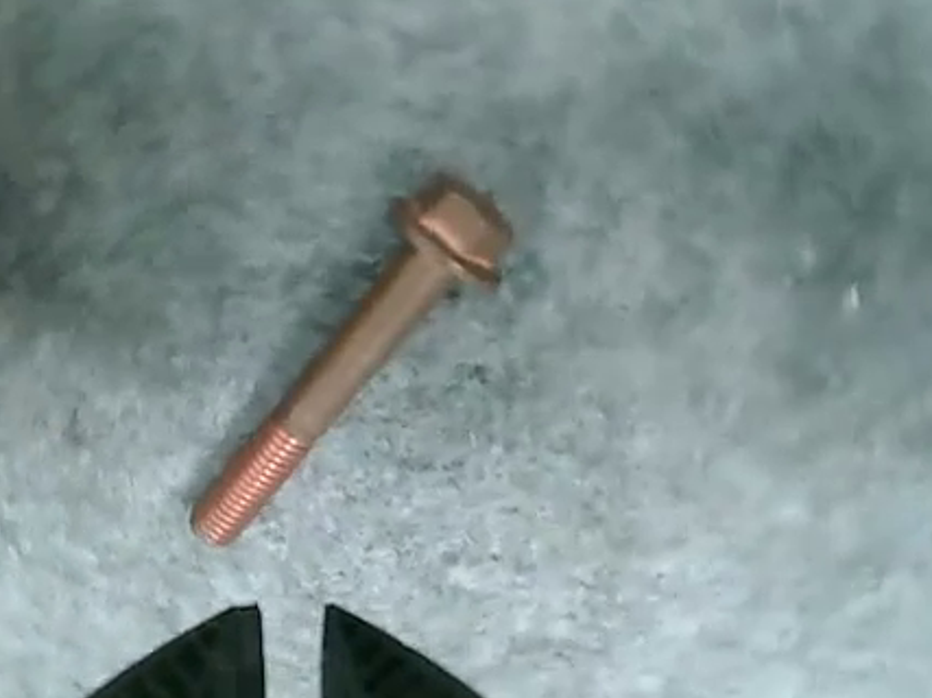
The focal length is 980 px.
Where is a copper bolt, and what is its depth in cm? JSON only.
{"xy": [350, 363], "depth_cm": 16.7}
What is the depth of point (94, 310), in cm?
17.0
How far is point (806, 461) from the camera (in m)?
0.167
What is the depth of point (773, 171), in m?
0.150
